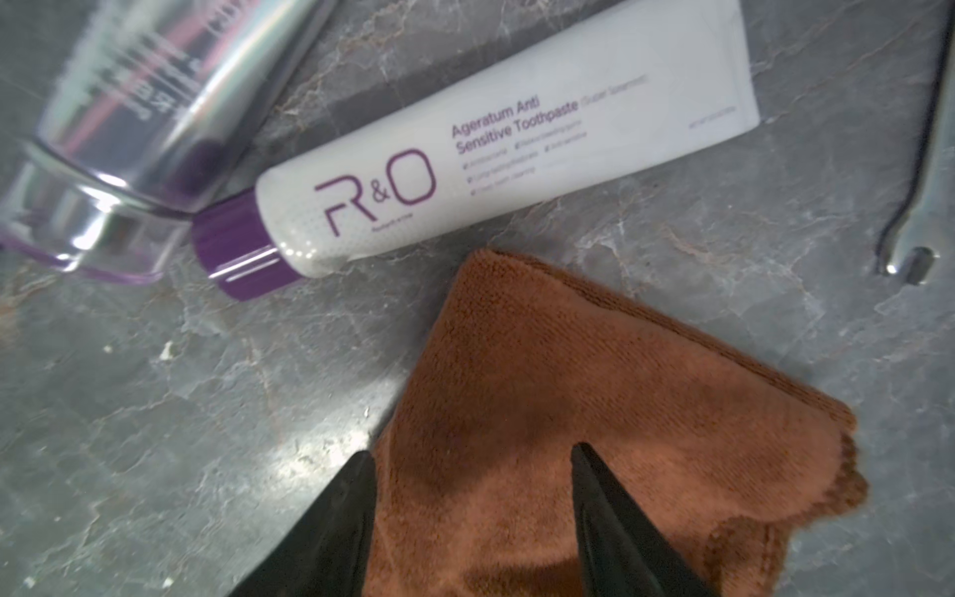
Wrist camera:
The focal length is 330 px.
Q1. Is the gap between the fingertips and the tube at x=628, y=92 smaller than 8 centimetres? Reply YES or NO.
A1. NO.

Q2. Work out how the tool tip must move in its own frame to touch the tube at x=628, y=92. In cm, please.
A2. Right: 4.3 centimetres / up: 9.3 centimetres / forward: 4.3 centimetres.

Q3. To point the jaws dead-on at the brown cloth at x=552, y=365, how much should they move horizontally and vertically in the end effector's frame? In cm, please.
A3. Right: 2.8 centimetres / up: 1.4 centimetres.

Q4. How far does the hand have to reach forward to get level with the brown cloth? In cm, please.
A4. 3.1 centimetres.

